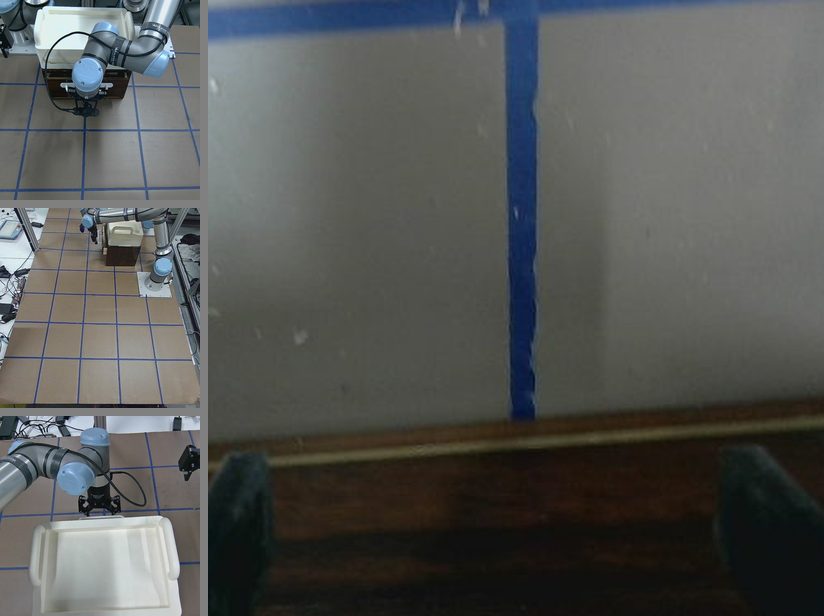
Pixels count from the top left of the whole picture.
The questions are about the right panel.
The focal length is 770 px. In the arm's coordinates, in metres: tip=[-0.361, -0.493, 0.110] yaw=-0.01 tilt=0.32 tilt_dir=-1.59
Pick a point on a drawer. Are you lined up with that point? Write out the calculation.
Drawer: pixel (522, 528)
Where the gripper would land: (477, 214)
Gap right in the image ~ 0.014 m
Gap up in the image ~ -0.091 m
Image right, in the arm's axes = (cos(yaw), sin(yaw)) = (cos(-0.01), sin(-0.01)) = (1.000, -0.010)
Image up, in the arm's axes = (-sin(yaw), cos(yaw)) = (0.010, 1.000)
Move = gap right * image right + gap up * image up = 0.014 * (1.000, -0.010) + (-0.091) * (0.010, 1.000) = (0.013, -0.091) m
Goal = tip + move = (-0.361, -0.493) + (0.013, -0.091) = (-0.348, -0.584) m
Distance to move = sqrt(0.013**2 + (-0.091)**2) = 0.092 m
Lined up (within 0.02 m)? 0.092 >= 0.02, so no
